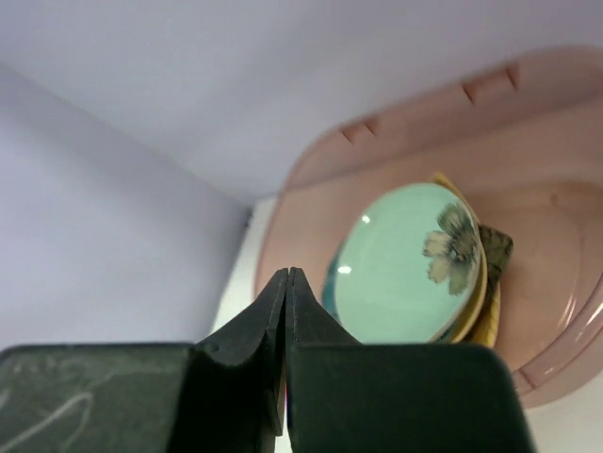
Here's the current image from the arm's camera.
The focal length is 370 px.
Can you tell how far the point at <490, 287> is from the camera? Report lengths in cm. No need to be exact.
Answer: Close to 37 centimeters.
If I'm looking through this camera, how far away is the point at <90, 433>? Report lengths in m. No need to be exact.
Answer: 0.03 meters, roughly.
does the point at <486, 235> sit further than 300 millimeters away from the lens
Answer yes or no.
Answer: yes
